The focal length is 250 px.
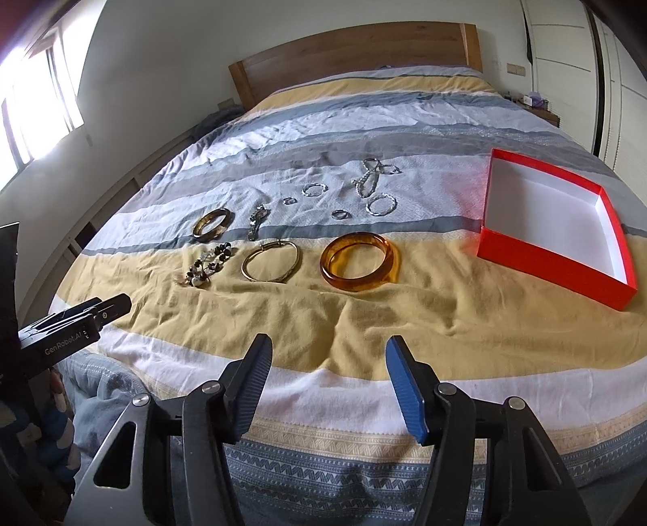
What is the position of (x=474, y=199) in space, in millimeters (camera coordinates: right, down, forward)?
(190, -100, 274)

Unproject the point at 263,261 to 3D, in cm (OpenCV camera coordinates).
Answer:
(-7.7, -1.7, 28.6)

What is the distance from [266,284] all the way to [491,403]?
0.224 meters

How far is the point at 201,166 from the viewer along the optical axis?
72.6 centimetres

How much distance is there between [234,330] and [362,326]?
0.121 m

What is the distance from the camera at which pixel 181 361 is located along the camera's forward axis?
212 mm

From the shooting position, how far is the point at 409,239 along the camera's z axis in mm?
258

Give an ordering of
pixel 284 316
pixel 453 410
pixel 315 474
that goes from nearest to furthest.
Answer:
pixel 453 410, pixel 315 474, pixel 284 316

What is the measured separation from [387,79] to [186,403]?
1.564m

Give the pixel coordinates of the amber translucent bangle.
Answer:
(360, 261)

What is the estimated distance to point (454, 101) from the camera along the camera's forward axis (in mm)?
717

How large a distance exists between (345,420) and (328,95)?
4.775 feet

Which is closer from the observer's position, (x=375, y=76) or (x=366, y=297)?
(x=366, y=297)

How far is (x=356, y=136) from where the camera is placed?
0.534 metres

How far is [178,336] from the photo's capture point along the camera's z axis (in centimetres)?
23.7

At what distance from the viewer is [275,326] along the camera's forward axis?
0.217m

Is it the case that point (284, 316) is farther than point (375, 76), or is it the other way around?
point (375, 76)

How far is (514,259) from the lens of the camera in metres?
0.187
